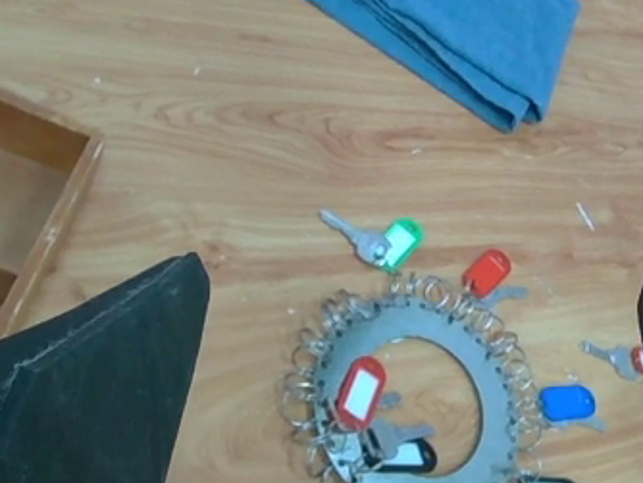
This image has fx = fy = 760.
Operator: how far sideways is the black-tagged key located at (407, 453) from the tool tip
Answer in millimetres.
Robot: Left 10 mm
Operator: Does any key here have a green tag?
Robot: Yes, one does.
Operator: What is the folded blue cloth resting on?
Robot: The folded blue cloth is on the wood-grained surface.
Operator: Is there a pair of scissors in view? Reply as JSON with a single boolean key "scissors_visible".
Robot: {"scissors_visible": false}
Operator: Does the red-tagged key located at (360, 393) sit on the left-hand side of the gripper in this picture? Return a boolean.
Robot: True
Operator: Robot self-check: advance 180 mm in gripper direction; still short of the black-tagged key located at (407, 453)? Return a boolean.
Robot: False
